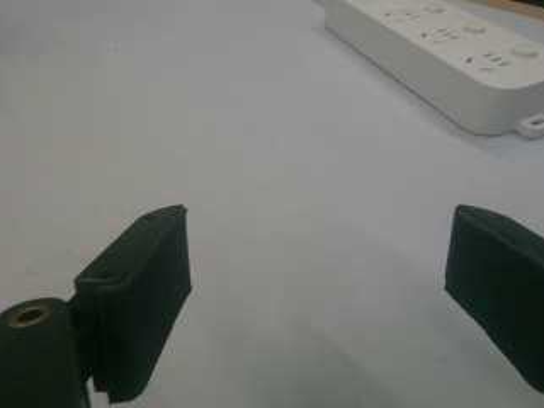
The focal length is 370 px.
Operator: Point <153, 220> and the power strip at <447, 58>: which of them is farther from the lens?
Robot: power strip at <447, 58>
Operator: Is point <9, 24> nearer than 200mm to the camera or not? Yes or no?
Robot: no
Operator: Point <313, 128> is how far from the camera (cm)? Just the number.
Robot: 22.8
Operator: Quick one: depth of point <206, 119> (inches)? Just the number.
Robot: 9.4
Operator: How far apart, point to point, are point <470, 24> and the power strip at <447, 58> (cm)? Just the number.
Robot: 5.6
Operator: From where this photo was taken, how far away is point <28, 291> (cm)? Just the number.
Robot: 15.3
